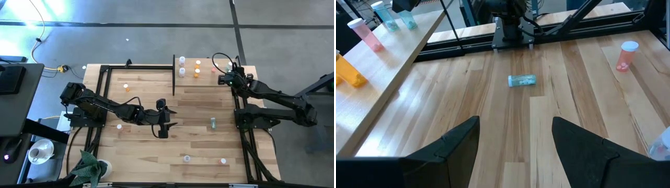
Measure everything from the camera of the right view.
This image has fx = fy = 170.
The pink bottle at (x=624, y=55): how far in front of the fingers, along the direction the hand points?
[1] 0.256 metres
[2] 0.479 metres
[1]

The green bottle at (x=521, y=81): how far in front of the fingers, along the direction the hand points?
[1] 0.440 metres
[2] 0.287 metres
[2]

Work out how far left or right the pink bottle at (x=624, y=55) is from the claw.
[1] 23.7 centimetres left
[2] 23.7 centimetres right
[2]

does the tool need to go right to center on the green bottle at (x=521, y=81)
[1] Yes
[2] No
[1]

